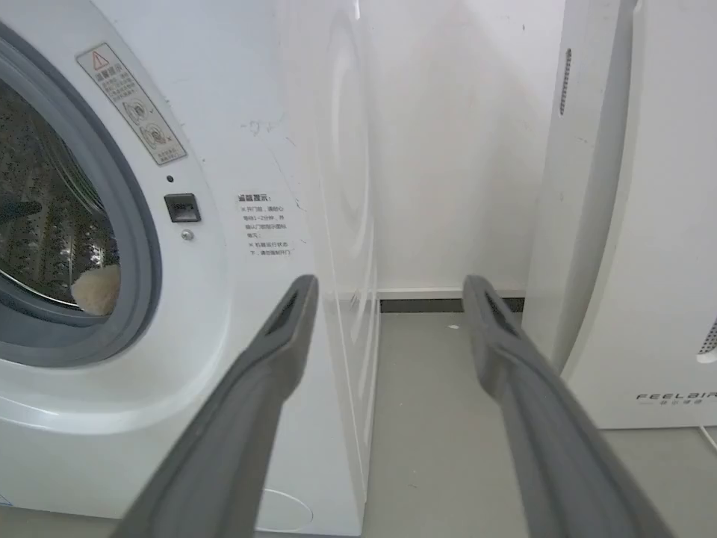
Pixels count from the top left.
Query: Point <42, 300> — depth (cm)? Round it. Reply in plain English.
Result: In this image, the depth of point <42, 300> is roughly 47 centimeters.
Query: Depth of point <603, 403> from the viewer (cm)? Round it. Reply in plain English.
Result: Looking through the camera, point <603, 403> is about 54 centimeters away.
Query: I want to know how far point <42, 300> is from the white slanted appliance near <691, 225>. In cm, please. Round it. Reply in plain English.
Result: A string stretched from point <42, 300> to the white slanted appliance near <691, 225> would measure 77 centimeters.
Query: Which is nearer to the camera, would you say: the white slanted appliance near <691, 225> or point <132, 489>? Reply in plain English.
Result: Comparing the white slanted appliance near <691, 225> and point <132, 489>, the smaller distance from the camera belongs to the white slanted appliance near <691, 225>.
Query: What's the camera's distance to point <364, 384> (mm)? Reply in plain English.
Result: In this image, the depth of point <364, 384> is roughly 548 millimeters.
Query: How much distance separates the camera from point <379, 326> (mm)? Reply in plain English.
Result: Measured from the camera, point <379, 326> is 865 millimeters away.
